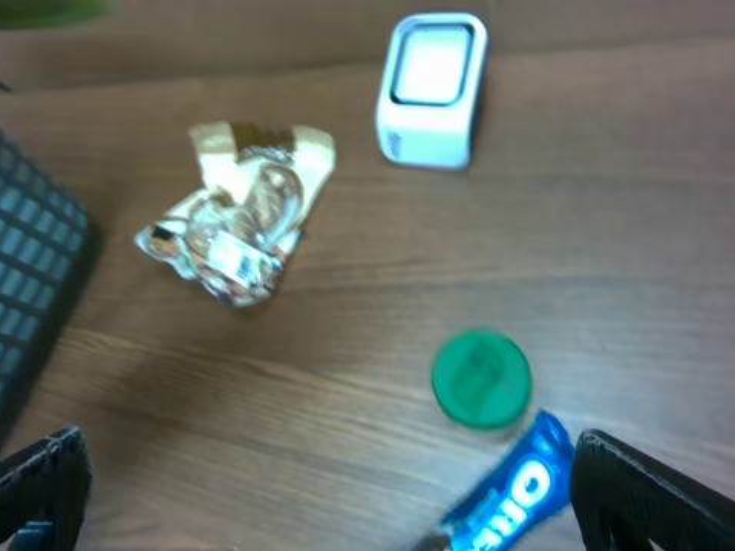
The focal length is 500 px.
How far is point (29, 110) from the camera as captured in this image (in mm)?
767

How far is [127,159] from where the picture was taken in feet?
2.121

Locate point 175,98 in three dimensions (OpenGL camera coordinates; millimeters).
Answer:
(-270, 248, -674)

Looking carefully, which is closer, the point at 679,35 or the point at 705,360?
the point at 705,360

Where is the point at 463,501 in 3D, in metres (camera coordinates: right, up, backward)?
(0.070, -0.167, -0.374)

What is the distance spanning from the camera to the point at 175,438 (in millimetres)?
465

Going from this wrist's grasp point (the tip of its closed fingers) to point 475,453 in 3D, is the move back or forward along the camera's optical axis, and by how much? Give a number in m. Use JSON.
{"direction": "forward", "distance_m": 0.302}

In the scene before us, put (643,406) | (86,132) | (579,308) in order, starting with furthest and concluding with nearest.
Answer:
1. (86,132)
2. (579,308)
3. (643,406)

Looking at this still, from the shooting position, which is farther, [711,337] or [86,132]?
[86,132]

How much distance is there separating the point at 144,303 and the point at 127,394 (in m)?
0.101

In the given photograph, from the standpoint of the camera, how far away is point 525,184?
18.90 inches

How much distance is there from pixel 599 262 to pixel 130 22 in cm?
63.4

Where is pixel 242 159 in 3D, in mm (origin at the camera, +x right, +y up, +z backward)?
(-140, 129, -543)

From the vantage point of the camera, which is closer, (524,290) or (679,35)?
(524,290)

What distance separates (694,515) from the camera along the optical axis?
68 mm

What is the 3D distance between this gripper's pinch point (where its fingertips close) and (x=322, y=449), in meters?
0.354

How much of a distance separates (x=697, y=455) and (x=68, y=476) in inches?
15.98

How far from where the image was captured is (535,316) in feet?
1.404

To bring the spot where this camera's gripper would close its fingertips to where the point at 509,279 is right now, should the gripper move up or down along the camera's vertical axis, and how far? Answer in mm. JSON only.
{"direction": "up", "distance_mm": 31}

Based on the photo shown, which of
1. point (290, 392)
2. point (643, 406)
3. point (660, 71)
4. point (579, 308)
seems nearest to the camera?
point (643, 406)

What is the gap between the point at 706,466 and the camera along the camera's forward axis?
35.8 cm

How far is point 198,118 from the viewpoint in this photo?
644mm

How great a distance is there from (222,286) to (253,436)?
5.83 inches

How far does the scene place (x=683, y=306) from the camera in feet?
1.321

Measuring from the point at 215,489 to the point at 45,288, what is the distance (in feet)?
0.944

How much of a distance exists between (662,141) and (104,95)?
0.731m

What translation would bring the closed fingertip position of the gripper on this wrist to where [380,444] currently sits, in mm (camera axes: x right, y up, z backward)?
(18, -107, -323)
